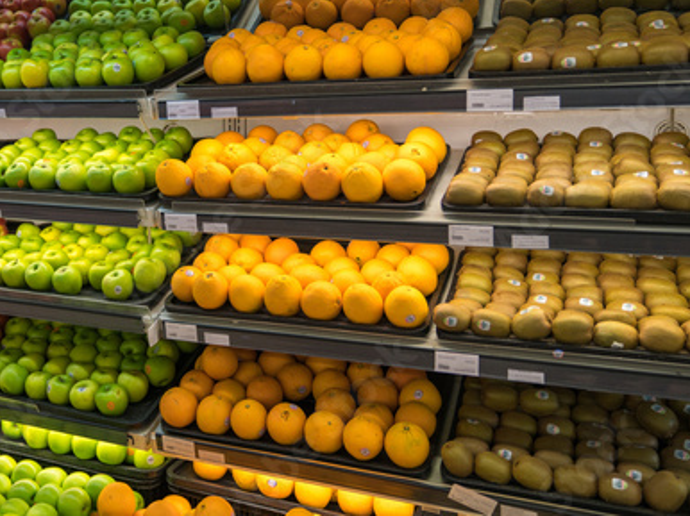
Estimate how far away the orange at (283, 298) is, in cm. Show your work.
Edge pixels: (283, 274), (283, 316)
Actual size ≈ 13.9 cm
Apparent size = 316 - 274 = 42 px
Focal length ≈ 690 px
Depth = focal length · actual size / apparent size = 690 · 13.9 / 42 = 228.4 cm
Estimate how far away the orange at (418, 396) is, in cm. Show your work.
Edge pixels: (398, 397), (441, 397)
Actual size ≈ 14.4 cm
Apparent size = 441 - 398 = 43 px
Depth = focal length · actual size / apparent size = 690 · 14.4 / 43 = 231.1 cm
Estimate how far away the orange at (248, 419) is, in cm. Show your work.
Edge pixels: (248, 398), (248, 440)
Actual size ≈ 14.1 cm
Apparent size = 440 - 398 = 42 px
Depth = focal length · actual size / apparent size = 690 · 14.1 / 42 = 231.6 cm
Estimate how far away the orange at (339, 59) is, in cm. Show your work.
Edge pixels: (322, 61), (361, 61)
Actual size ≈ 12.3 cm
Apparent size = 361 - 322 = 39 px
Depth = focal length · actual size / apparent size = 690 · 12.3 / 39 = 217.6 cm
